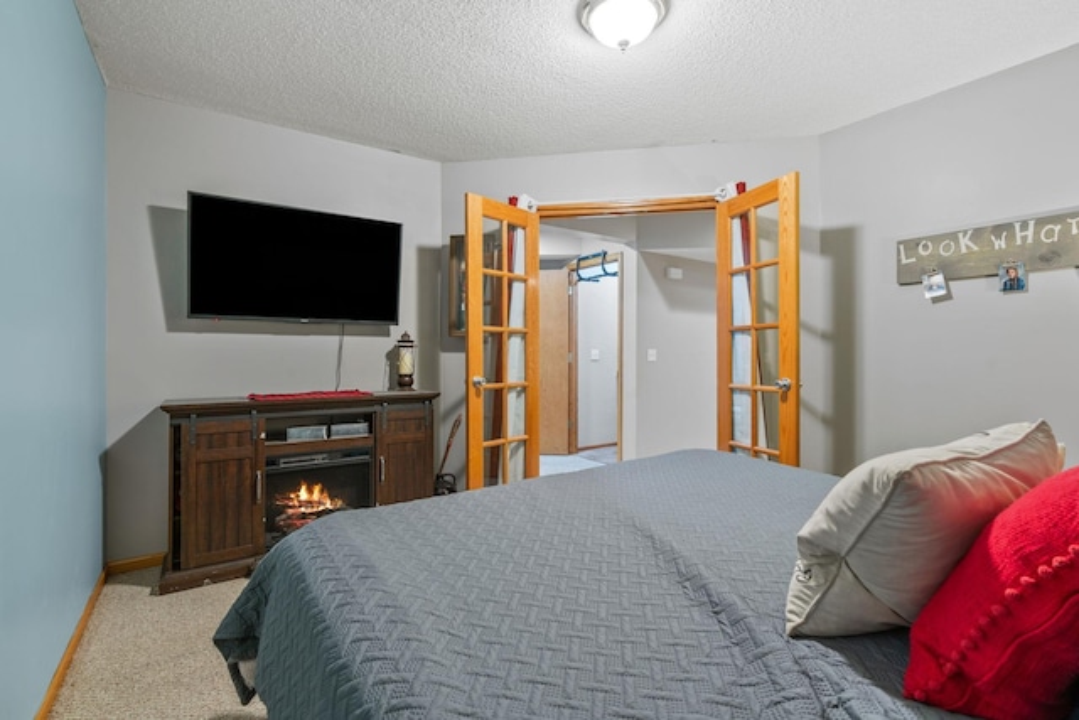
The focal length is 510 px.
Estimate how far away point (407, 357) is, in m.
3.354
